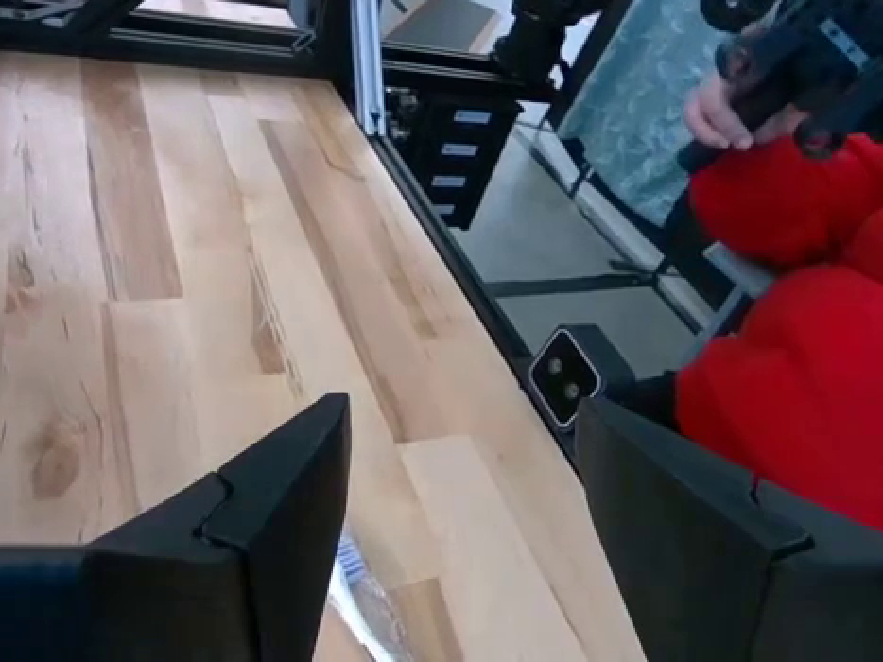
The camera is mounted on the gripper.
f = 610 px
**For the toothbrush at pixel (346, 604), give the up-or-down offset from the gripper's boresight in the wrist image.**
Offset is 0.138 m down.

**Does the end effector need a leftward or rightward shift to align with the toothbrush at pixel (346, 604)?**
Should be left.

**What is the forward (approach-axis) distance from the jaw tips to the toothbrush at pixel (346, 604)?**
It's 0.101 m.

